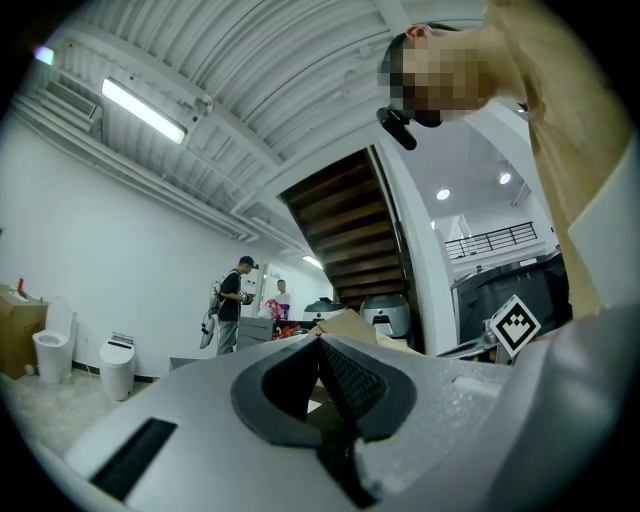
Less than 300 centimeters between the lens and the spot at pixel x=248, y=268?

Yes

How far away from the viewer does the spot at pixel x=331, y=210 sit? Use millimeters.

1997 millimeters

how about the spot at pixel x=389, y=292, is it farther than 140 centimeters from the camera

Yes

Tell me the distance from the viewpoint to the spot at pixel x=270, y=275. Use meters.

3.231 meters

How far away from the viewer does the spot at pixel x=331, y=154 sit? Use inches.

53.9 inches

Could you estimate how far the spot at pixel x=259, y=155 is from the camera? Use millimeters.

1392 millimeters

